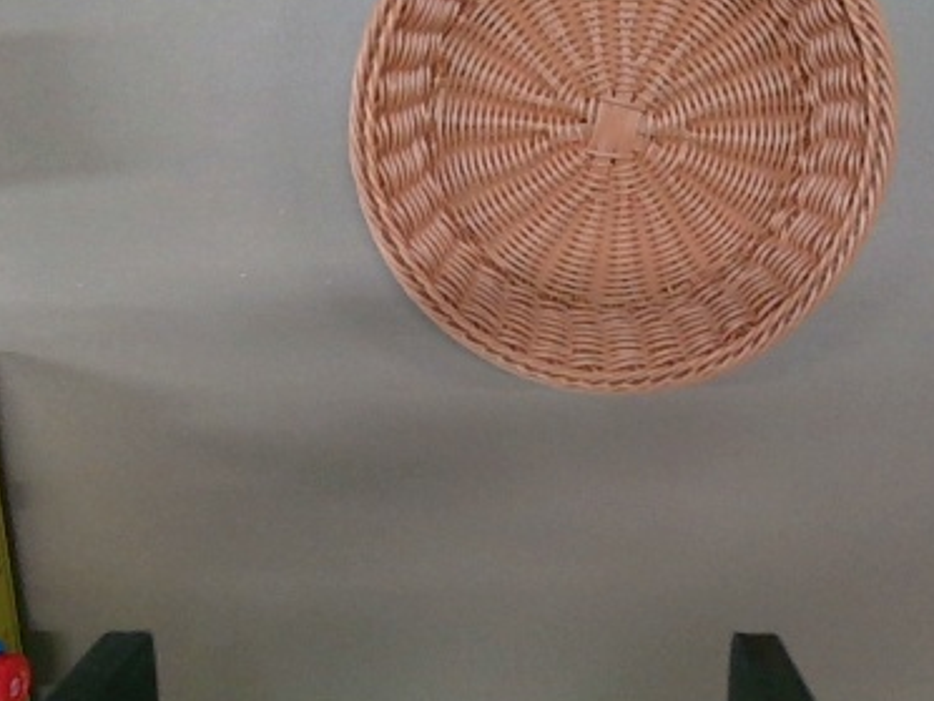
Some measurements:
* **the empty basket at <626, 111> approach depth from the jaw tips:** 42 cm
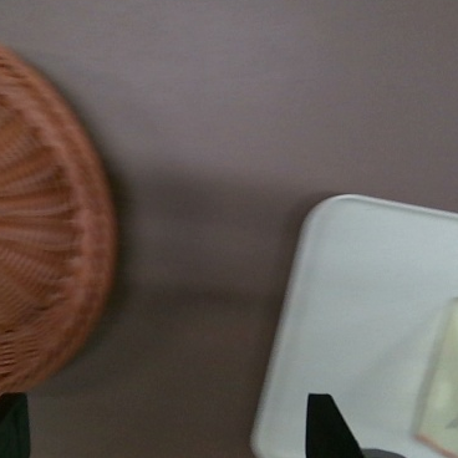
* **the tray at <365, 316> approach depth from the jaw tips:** 25 cm
